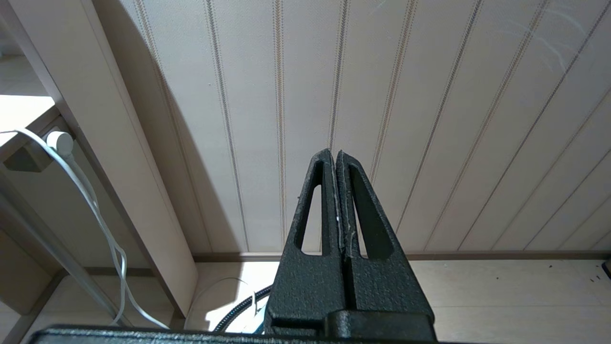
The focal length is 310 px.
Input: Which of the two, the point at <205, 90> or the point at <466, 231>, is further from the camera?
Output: point at <466, 231>
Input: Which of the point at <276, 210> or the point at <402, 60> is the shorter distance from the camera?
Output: point at <402, 60>
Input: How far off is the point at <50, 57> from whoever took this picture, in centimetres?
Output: 41.2
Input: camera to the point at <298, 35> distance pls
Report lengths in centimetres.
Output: 57.7
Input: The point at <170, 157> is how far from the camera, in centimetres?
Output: 79.1
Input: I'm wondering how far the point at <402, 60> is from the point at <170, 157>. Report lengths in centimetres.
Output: 59.6
